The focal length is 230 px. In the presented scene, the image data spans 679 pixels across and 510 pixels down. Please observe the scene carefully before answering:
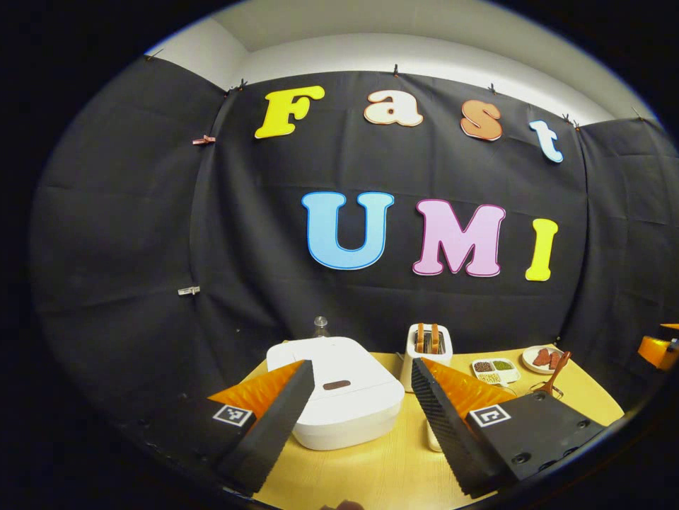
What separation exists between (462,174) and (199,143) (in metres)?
1.102

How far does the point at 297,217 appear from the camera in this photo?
2.725 feet

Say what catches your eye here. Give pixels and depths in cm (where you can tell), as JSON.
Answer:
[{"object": "wooden table", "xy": [394, 474]}, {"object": "white rice cooker", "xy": [341, 397], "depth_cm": 30.7}, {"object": "spoon", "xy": [549, 384]}]

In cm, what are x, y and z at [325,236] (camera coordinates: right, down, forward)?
(-5.3, -7.3, 80.6)

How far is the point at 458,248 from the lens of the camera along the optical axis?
0.697 m

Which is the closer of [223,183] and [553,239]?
[553,239]

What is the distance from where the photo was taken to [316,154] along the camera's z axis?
0.793m

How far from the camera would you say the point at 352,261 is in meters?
0.787

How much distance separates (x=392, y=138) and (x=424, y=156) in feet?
0.464

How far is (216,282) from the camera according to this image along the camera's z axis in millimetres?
853

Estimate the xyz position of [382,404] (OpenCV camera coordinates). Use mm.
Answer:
(63, 276, 290)

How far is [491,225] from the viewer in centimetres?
65.6

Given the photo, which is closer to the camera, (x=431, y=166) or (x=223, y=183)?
(x=431, y=166)

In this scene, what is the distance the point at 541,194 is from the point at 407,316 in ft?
2.508

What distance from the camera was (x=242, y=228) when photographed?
32.31 inches

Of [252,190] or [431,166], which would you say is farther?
[252,190]

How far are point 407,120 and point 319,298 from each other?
85.2 centimetres

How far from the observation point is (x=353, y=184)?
77.6 centimetres
